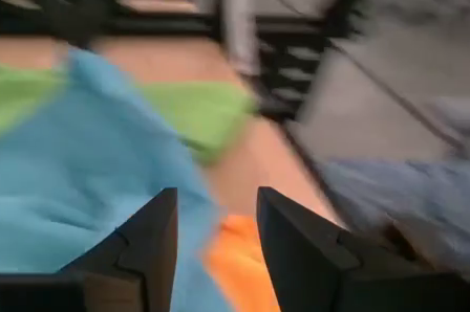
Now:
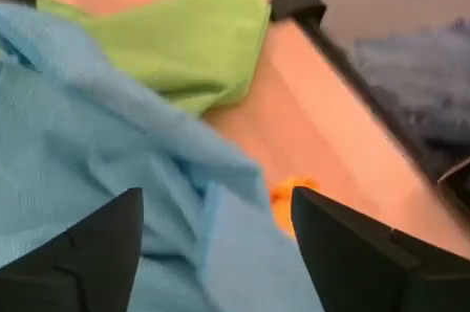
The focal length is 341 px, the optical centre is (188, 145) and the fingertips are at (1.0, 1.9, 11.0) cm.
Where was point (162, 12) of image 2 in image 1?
[168, 90]
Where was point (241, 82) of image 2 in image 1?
[217, 148]
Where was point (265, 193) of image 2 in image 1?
[217, 222]
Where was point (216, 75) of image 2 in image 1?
[200, 139]
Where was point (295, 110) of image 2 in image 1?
[255, 178]
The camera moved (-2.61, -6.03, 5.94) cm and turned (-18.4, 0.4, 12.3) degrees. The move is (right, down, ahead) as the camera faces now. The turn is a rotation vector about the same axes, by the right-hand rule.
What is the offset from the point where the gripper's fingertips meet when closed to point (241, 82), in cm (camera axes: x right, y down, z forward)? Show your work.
Same point in image 1: (217, 148)
Lens distortion: small
Corrected for the turn = (217, 148) rotated by (18.4, -0.4, -12.3) degrees = (204, 29)
Disparity in y = 29 − 82 = -53 px
Pixels from centre = 29 − 145 = -116 px
Depth = (focal length × move down − pixels from centre × move ahead) ÷ disparity = (341 × (-6.03) − (-116) × 5.94) ÷ (-53) = (-2056.23 − (-689.04)) ÷ (-53) = -1367.19 ÷ (-53) = 25.8 cm
Right of the camera = (x − centre x) × depth ÷ focal length = (241 − 188) × 25.8 ÷ 341 = 4.0 cm
Down from the camera = (y − centre y) × depth ÷ focal length = (82 − 145) × 25.8 ÷ 341 = -4.8 cm
Offset = (right, down, depth) − fingertips = (4.0, -4.8, 25.8) − (1.0, 1.9, 11.0) = (3.0, -6.7, 14.8) cm
Between the fingers? no
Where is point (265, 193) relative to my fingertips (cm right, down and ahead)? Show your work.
Same point in image 1: (217, 222)
Lens distortion: small
Corrected for the turn = (217, 222) rotated by (18.4, -0.4, -12.3) degrees = (218, 104)
Disparity in y = 104 − 193 = -89 px
Pixels from centre = 104 − 145 = -41 px
Depth = (focal length × move down − pixels from centre × move ahead) ÷ disparity = (341 × (-6.03) − (-41) × 5.94) ÷ (-89) = (-2056.23 − (-243.54)) ÷ (-89) = -1812.69 ÷ (-89) = 20.4 cm
Right of the camera = (x − centre x) × depth ÷ focal length = (265 − 188) × 20.4 ÷ 341 = 4.6 cm
Down from the camera = (y − centre y) × depth ÷ focal length = (193 − 145) × 20.4 ÷ 341 = 2.9 cm
Offset = (right, down, depth) − fingertips = (4.6, 2.9, 20.4) − (1.0, 1.9, 11.0) = (3.6, 1.0, 9.4) cm
Between the fingers? no
